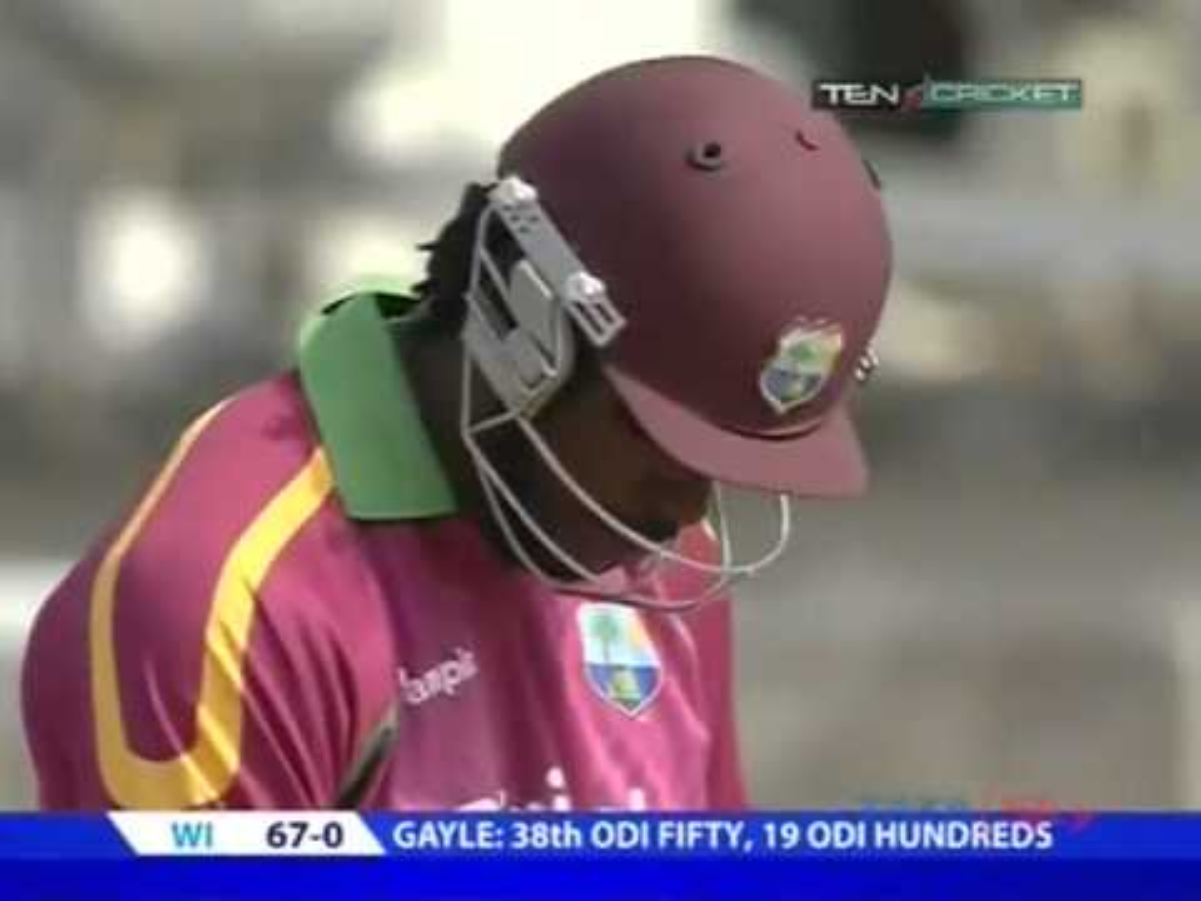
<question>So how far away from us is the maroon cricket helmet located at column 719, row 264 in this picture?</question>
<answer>8.5 feet</answer>
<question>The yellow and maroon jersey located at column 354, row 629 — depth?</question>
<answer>8.6 feet</answer>
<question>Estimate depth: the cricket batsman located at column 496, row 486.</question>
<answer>8.9 feet</answer>
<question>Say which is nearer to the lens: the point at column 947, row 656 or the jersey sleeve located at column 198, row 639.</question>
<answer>the jersey sleeve located at column 198, row 639</answer>
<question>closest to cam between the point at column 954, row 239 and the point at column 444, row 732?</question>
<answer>the point at column 444, row 732</answer>
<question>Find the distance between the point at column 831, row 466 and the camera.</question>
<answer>8.7 feet</answer>
